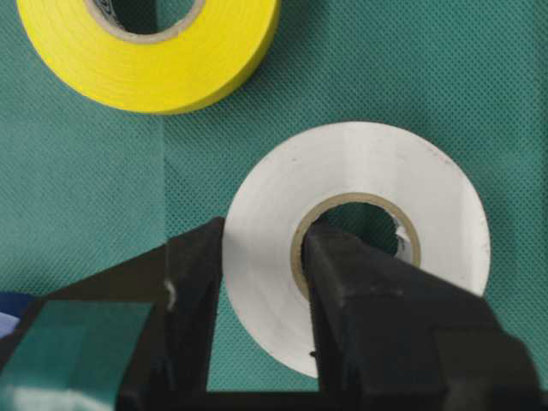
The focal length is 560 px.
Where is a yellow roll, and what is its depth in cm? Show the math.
Position in the image: (153, 60)
Opposite edges: (40, 57), (263, 57)
Apparent span = 263 - 40 = 223 px
Physical span ≈ 6.3 cm
Depth = focal length · physical span / apparent span = 560 · 6.3 / 223 = 15.8 cm
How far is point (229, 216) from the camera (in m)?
0.156
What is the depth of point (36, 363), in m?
0.077
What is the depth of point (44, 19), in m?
0.155
